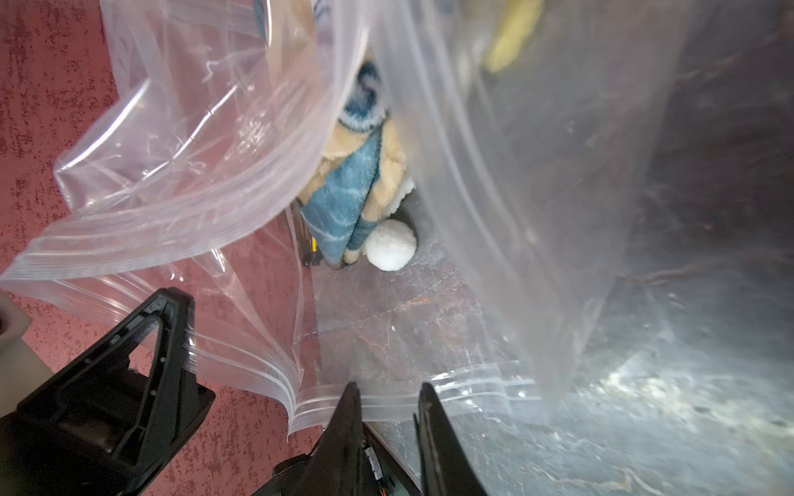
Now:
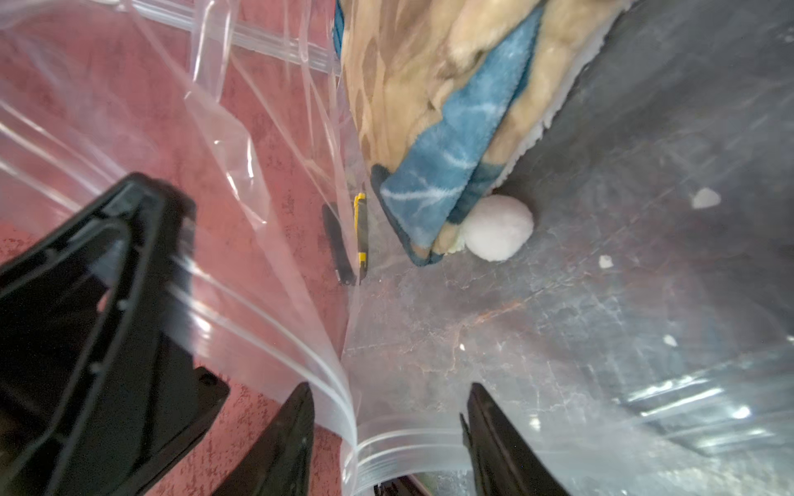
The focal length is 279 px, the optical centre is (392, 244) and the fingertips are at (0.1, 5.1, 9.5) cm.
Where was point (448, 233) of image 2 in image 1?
[352, 254]
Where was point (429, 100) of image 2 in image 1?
[317, 169]
